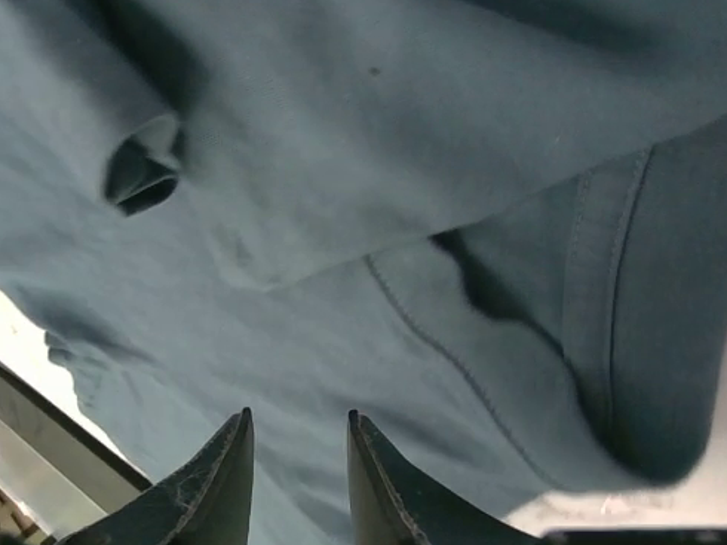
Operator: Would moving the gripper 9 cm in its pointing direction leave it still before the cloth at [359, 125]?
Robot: Nope
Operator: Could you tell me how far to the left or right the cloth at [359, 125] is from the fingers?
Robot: That's 1.5 cm right.
